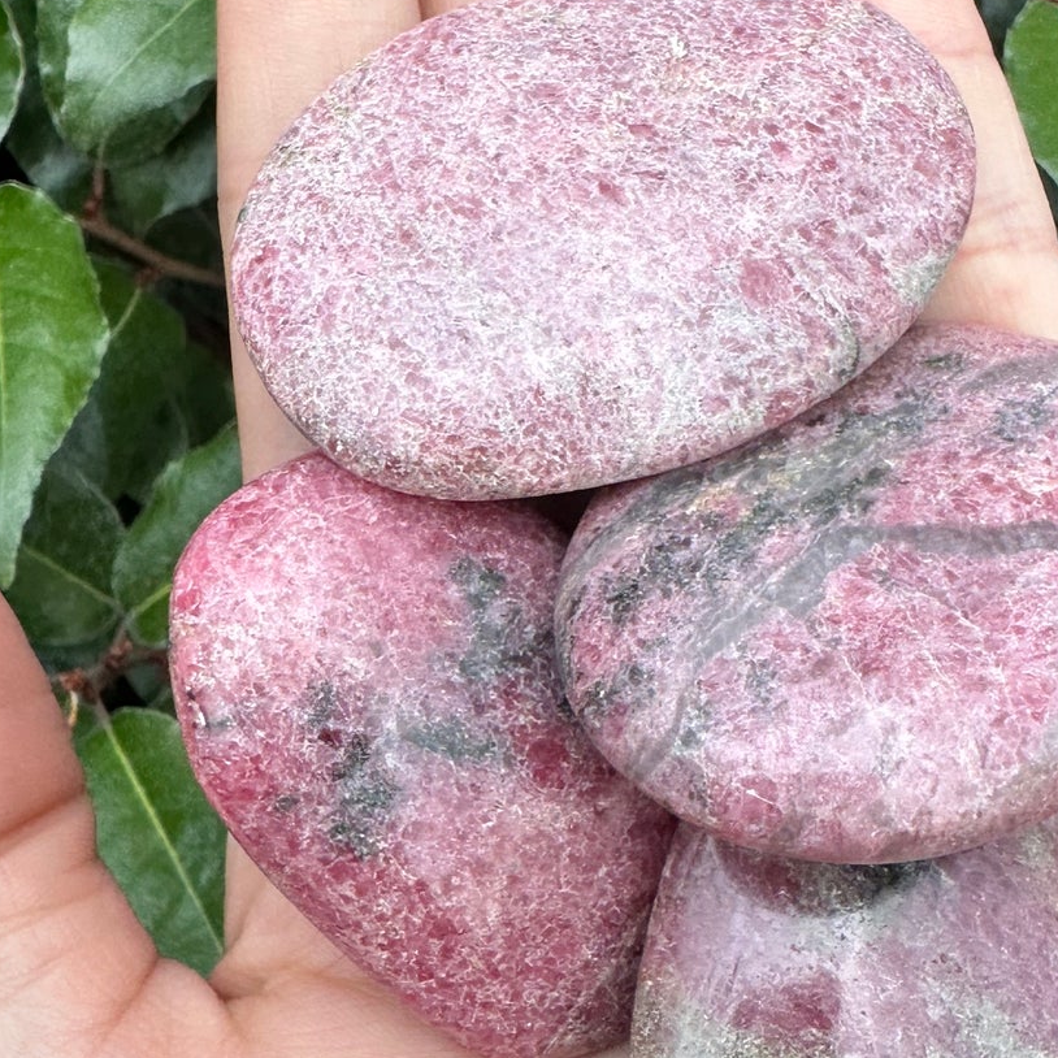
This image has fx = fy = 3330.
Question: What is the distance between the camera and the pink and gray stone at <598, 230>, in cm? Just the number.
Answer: 29.6

